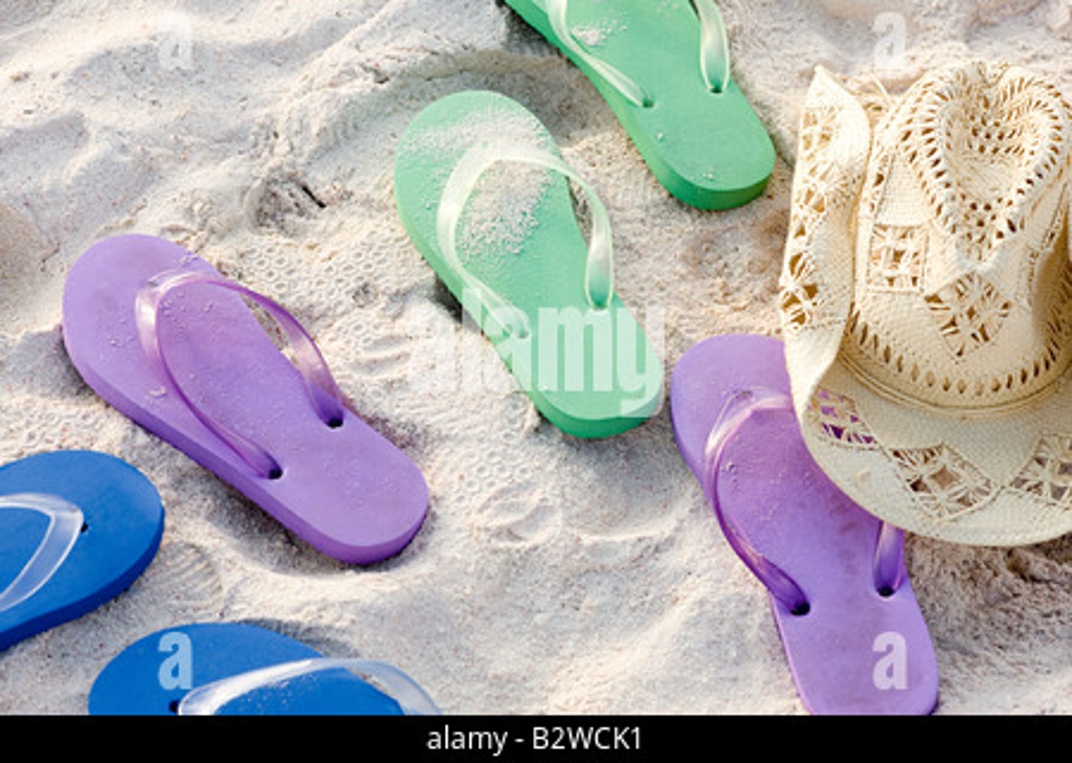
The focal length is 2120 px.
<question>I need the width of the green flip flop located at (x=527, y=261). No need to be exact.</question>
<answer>~0.1 meters</answer>
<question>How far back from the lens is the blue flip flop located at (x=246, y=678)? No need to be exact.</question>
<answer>~1.2 meters</answer>
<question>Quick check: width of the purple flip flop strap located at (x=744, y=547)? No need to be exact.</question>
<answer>~0.1 meters</answer>
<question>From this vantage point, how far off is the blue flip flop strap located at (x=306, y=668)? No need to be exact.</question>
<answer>~1.2 meters</answer>
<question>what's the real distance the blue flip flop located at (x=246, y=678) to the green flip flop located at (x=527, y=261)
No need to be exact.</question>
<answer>~0.4 meters</answer>
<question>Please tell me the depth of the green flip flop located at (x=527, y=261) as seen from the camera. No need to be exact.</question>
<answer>~1.4 meters</answer>
